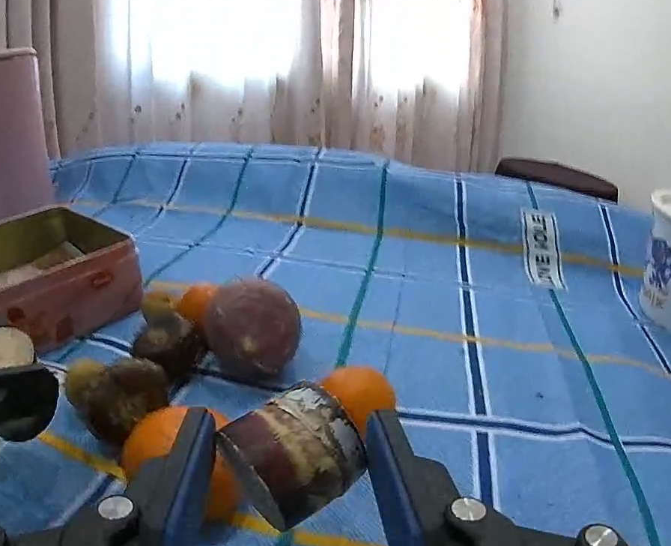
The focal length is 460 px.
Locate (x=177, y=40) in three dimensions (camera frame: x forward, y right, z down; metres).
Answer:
(1.124, -0.425, -0.663)

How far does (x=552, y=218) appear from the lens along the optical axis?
15.93 inches

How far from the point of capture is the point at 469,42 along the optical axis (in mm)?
2015

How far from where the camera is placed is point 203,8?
1143 millimetres

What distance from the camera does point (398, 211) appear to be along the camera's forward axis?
1.429 ft

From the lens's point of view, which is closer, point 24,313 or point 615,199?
point 24,313

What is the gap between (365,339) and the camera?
10.71 inches

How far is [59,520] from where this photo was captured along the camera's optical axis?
13.3cm

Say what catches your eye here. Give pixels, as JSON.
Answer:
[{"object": "orange", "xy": [163, 438]}]

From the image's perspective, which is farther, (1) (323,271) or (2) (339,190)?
(2) (339,190)

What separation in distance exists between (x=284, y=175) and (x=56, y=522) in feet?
1.310

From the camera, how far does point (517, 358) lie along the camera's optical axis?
0.840 ft

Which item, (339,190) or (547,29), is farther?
(547,29)

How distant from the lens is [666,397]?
0.732 ft

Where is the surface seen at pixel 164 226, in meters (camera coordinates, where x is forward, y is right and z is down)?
(0.435, -0.169, -0.048)

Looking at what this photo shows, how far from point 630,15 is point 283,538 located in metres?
2.642

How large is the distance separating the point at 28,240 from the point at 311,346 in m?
0.273

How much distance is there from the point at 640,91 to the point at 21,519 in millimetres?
2621
